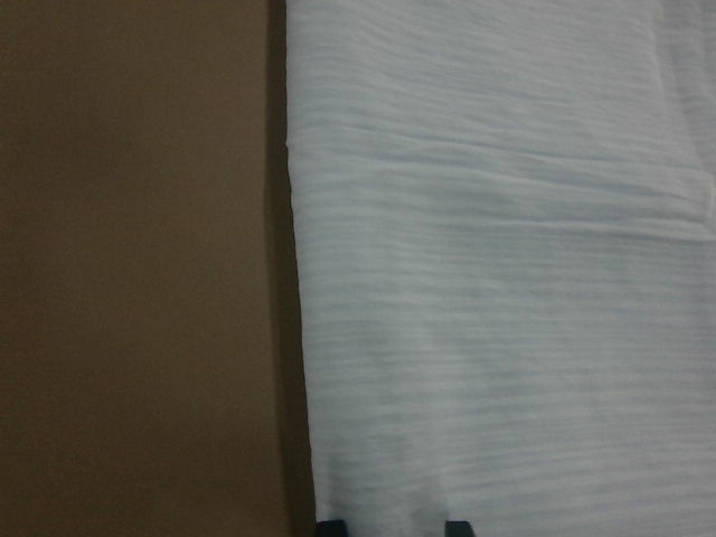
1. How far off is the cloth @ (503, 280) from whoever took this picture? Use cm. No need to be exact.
19 cm
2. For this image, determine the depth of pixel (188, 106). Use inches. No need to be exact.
7 in
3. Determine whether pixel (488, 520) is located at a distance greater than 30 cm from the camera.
nope
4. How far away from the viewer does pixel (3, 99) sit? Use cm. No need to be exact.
17 cm
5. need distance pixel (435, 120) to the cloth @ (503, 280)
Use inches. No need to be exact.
3 in
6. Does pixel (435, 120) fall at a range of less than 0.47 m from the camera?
yep
